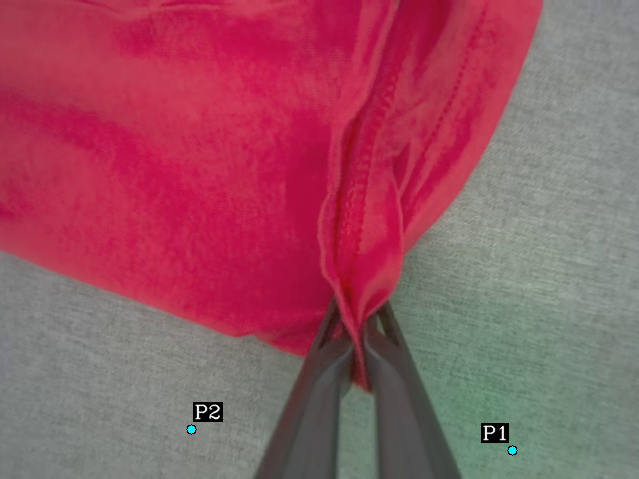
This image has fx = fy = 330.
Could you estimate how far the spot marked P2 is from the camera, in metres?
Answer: ~0.110 m
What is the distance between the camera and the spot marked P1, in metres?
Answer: ~0.093 m
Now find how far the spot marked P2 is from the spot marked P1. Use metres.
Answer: ~0.101 m
